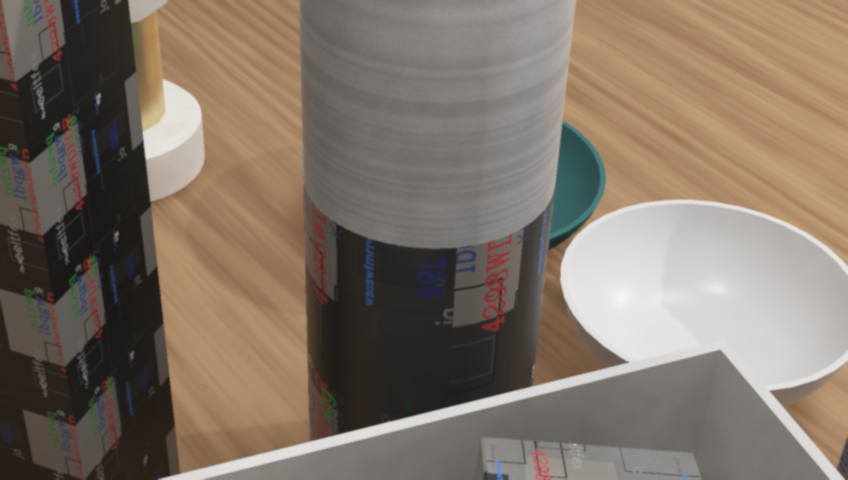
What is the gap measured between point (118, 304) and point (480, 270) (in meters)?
0.126

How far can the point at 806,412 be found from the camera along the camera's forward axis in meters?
0.594

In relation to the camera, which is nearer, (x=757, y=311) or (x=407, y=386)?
(x=407, y=386)

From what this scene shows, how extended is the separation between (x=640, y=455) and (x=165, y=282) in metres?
0.325

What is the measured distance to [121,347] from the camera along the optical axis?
18.24 inches

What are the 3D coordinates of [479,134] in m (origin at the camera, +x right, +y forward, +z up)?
(0.017, 0.402, 0.032)

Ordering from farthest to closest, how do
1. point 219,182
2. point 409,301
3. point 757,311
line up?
point 219,182 > point 757,311 > point 409,301

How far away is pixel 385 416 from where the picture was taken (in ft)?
1.549

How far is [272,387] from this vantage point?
0.595m

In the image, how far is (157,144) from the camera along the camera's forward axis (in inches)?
27.14

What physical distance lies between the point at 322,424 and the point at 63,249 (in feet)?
0.439

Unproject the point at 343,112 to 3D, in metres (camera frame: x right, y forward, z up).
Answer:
(-0.025, 0.406, 0.039)

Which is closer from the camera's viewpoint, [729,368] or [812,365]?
[729,368]

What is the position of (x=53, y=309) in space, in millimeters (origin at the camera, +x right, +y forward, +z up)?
(-117, 415, -22)

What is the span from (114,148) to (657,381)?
0.195 metres

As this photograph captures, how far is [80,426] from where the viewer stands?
449mm

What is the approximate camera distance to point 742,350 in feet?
2.035

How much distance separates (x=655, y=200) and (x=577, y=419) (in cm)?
30.9

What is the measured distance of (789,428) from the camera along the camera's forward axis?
0.414 metres

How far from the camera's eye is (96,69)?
1.325 ft

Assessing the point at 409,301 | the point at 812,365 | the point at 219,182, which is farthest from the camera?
the point at 219,182

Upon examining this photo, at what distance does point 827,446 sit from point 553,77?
25.7 cm
